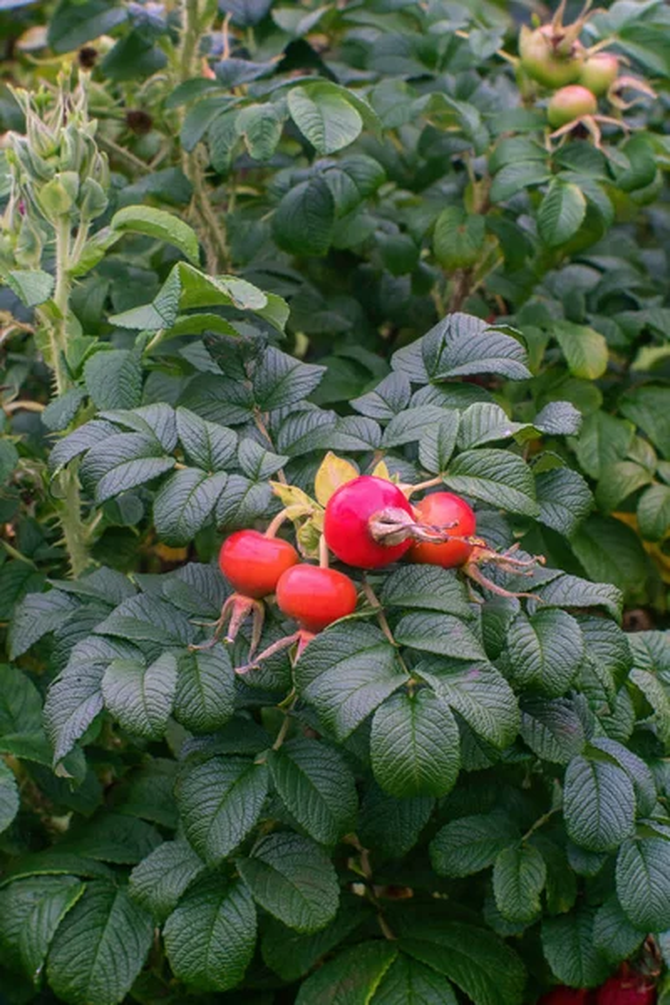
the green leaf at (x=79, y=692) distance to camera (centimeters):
45
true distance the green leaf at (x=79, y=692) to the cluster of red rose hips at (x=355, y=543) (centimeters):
8
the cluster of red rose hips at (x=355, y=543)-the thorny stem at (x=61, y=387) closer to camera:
cluster of red rose hips
